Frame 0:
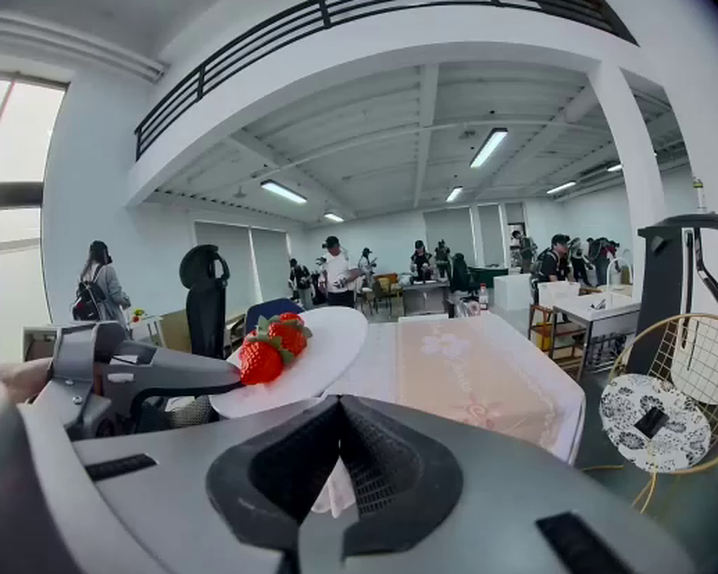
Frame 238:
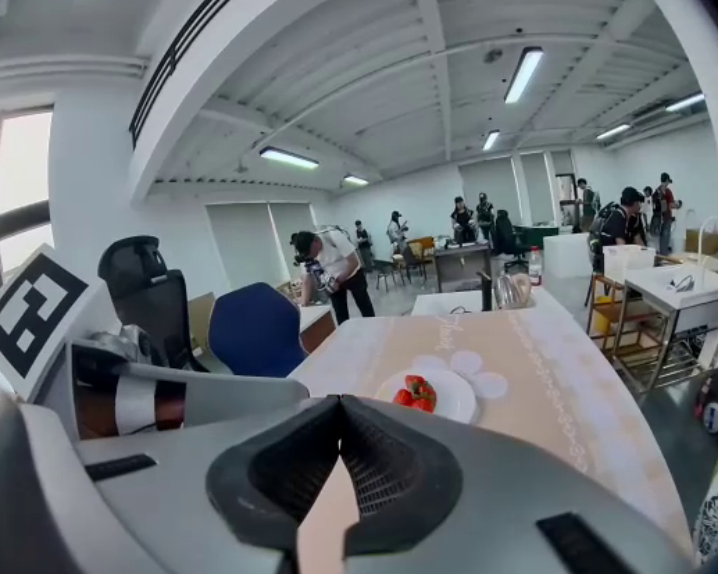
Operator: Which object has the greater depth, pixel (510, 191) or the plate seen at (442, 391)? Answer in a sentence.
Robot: When pixel (510, 191) and the plate seen at (442, 391) are compared by camera distance, the farther is pixel (510, 191).
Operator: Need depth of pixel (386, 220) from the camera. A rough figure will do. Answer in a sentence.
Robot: Along the camera's viewing axis, pixel (386, 220) is 502 cm out.
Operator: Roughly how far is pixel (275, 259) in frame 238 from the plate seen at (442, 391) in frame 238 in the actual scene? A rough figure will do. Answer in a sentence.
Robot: The direct distance between pixel (275, 259) in frame 238 and the plate seen at (442, 391) in frame 238 works out to 456 cm.
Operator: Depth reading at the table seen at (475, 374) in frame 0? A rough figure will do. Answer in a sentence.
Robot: The camera's distance to the table seen at (475, 374) in frame 0 comes out to 49 cm.
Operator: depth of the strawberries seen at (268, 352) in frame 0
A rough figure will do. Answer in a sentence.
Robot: The range from the camera to the strawberries seen at (268, 352) in frame 0 is 15 cm.
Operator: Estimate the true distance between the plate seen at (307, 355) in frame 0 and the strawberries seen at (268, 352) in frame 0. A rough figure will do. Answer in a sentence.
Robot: Between the plate seen at (307, 355) in frame 0 and the strawberries seen at (268, 352) in frame 0, the distance is 3 cm.
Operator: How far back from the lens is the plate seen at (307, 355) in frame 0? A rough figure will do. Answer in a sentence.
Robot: The camera sees the plate seen at (307, 355) in frame 0 at a depth of 17 cm.
